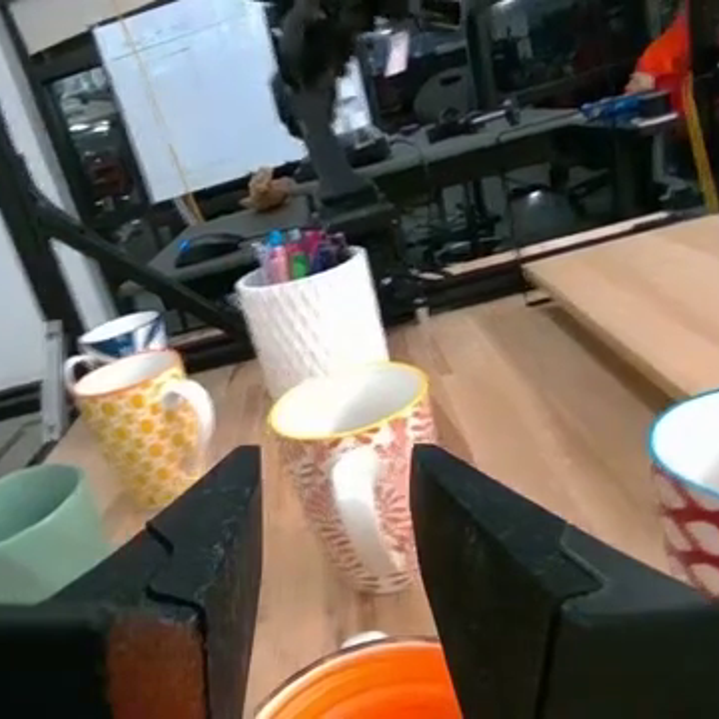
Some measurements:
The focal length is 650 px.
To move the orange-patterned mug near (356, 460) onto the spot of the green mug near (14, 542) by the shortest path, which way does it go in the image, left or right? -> left
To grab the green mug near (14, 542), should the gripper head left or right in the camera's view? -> left
